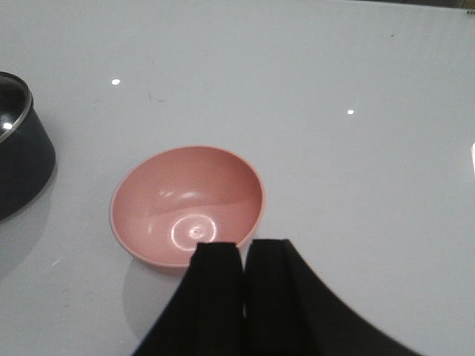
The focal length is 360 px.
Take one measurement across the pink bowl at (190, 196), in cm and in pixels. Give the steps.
Real size ≈ 13.1 cm
Edges: (113, 231), (259, 178)
Size in the image = √((259 − 113)² + (231 − 178)²) = 155 px
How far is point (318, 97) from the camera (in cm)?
51.3
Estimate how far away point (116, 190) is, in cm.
32.6
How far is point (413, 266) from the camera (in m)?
0.333
